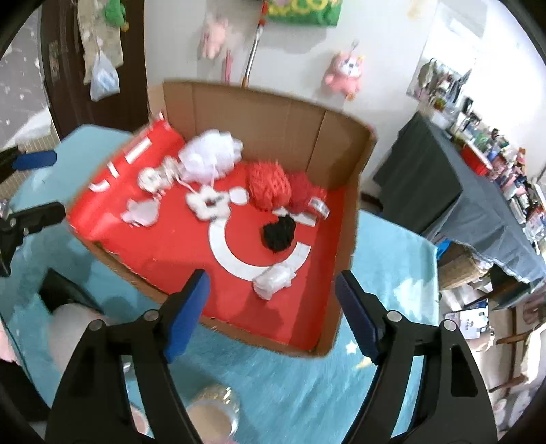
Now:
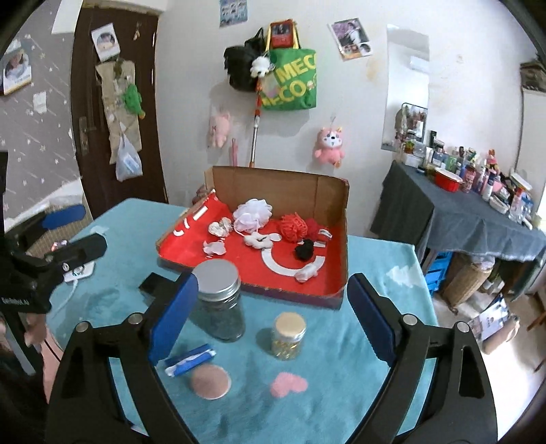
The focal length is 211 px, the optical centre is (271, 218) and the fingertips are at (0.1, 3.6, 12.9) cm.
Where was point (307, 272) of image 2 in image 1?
[275, 281]
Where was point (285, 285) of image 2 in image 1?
[234, 299]
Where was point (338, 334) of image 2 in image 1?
[299, 393]
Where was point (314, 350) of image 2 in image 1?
[261, 409]
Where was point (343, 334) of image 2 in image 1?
[305, 394]
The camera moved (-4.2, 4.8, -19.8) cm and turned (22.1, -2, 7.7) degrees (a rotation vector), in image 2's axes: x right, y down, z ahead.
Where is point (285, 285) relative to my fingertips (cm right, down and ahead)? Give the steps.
In image 1: (234, 299)
Lens distortion: small
Corrected for the turn = (234, 299) rotated by (-22.1, 2, -7.7) degrees = (253, 420)
Parallax in y = 420 − 285 = 135 px
Pixels from centre = 420 − 218 = 202 px
Depth = (focal length × move down − pixels from centre × move ahead) / parallax = (211 × 4.8 − 202 × (-19.8)) / 135 = (1012.8 − (-3999.6)) / 135 = 5012.4 / 135 = 37.1 cm
Right of the camera ≈ 2.6 cm
Down from the camera ≈ 12.3 cm
From the fingertips = (right, down, depth) − fingertips = (2.6, 12.3, 37.1) − (0.1, 3.6, 12.9) = (2.5, 8.7, 24.2) cm
Is that point where the fingertips would close? no
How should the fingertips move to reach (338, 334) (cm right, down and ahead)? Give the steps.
In image 1: (299, 393)
Lens distortion: too large to triangulate
Estimated depth ≈ 28.2 cm
Right of the camera ≈ 10.6 cm
Down from the camera ≈ 18.2 cm
From the fingertips = (right, down, depth) − fingertips = (10.6, 18.2, 28.2) − (0.1, 3.6, 12.9) = (10.5, 14.6, 15.3) cm
Is that point where the fingertips would close? no
